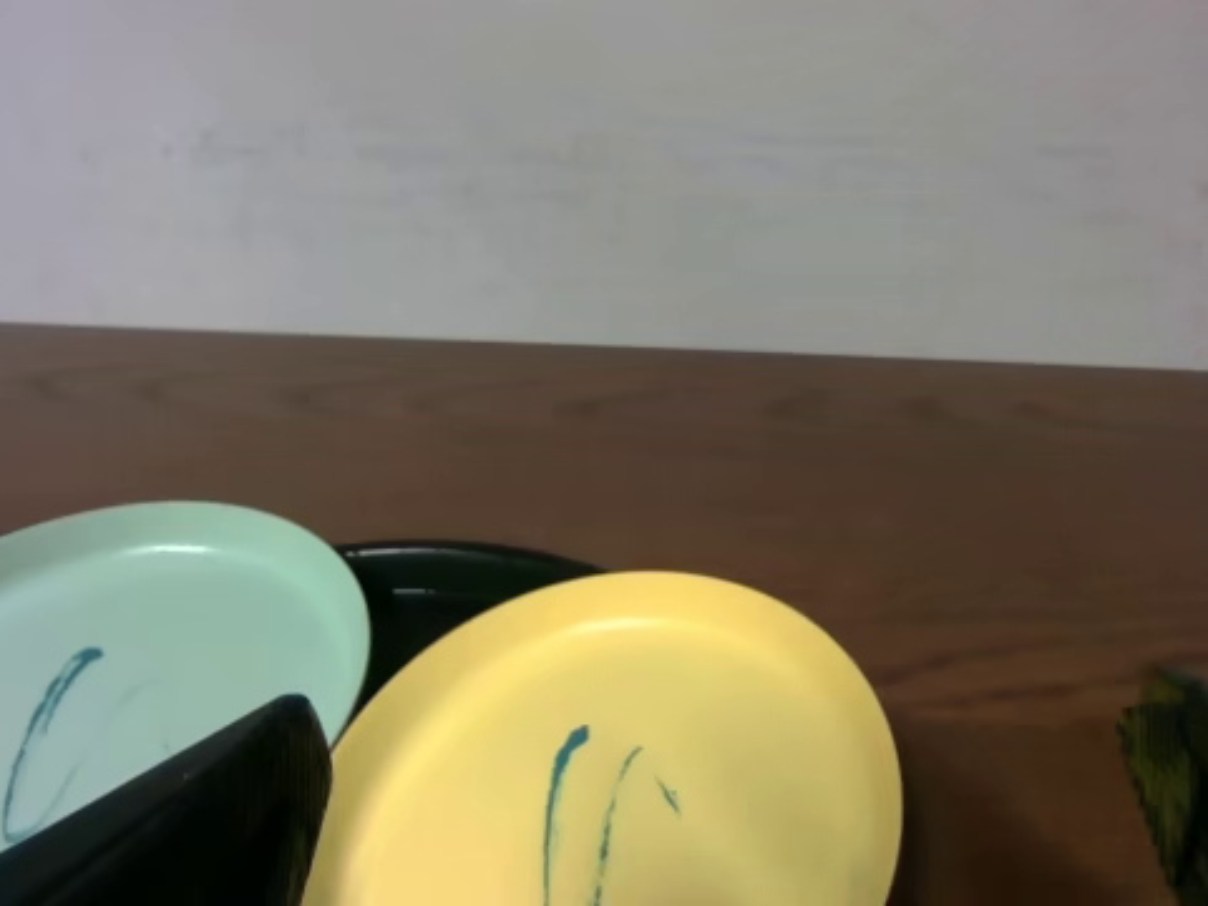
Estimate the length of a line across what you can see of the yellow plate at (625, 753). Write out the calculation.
Physical size ≈ 17.9 cm
Opposite edges: (341, 739), (889, 739)
Size in pixels = 889 - 341 = 548 px
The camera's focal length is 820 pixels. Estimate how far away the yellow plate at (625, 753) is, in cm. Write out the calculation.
Depth = focal length × physical size / size in pixels = 820 × 17.9 / 548 = 26.8 cm
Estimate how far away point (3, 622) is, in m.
0.313
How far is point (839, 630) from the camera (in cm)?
36.0
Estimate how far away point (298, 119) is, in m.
0.561
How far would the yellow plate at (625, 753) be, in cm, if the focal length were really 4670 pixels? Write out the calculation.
Depth = focal length × physical size / size in pixels = 4670 × 17.9 / 548 = 152.5 cm
